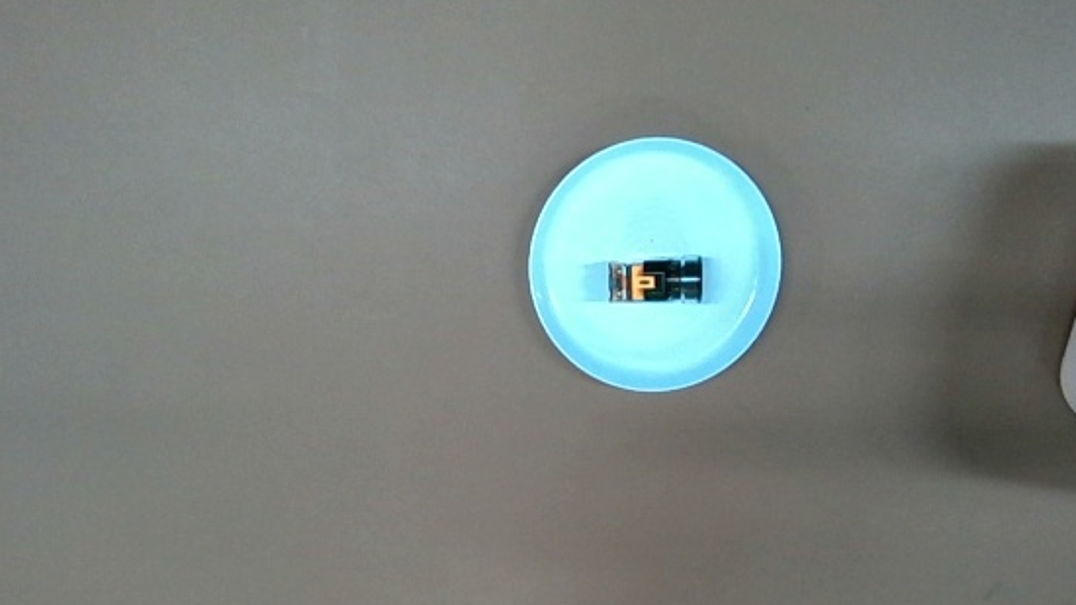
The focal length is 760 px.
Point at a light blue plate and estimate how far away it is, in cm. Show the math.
Position in the image: (650, 198)
Edges: (566, 353), (745, 174)
Apparent span = sqrt((745 - 566)**2 + (353 - 174)**2) = 253 px
Real span ~ 18.5 cm
Depth = focal length * real span / apparent span = 760 * 18.5 / 253 = 55.6 cm
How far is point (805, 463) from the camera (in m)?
0.610
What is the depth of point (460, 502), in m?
0.632
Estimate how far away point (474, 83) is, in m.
0.552
